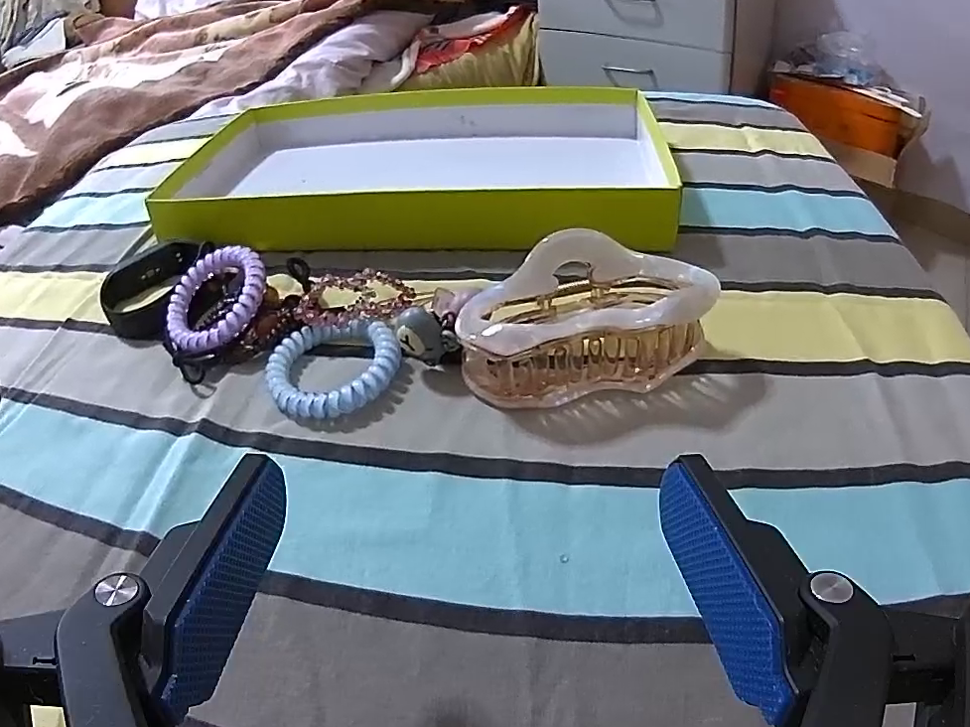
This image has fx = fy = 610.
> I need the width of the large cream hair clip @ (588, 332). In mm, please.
Probably around 58 millimetres.
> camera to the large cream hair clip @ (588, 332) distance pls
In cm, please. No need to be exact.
Around 19 centimetres.
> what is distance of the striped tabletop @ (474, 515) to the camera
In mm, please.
Roughly 175 millimetres.
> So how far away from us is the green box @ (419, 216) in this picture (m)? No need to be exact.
Estimated at 0.28 metres.
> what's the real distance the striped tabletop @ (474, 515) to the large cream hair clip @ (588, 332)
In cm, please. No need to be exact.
The distance is about 7 centimetres.
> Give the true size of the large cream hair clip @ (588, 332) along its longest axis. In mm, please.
close to 90 millimetres
